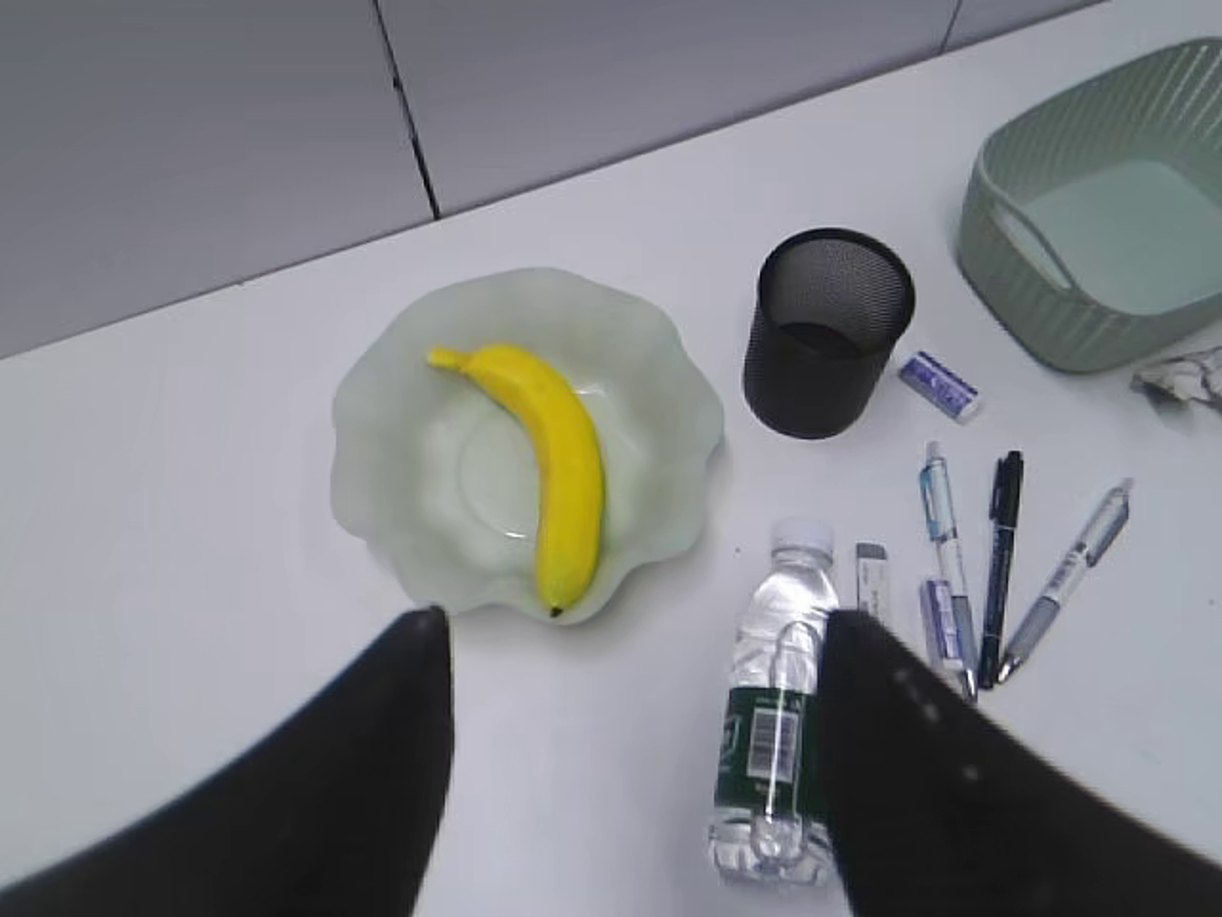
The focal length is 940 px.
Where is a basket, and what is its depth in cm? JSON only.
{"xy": [1093, 209], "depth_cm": 61.9}
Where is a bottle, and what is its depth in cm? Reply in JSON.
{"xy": [766, 830], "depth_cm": 42.1}
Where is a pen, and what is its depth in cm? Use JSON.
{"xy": [1110, 516], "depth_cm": 53.1}
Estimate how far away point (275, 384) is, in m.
0.588
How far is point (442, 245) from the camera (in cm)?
62.8
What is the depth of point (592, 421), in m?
0.548
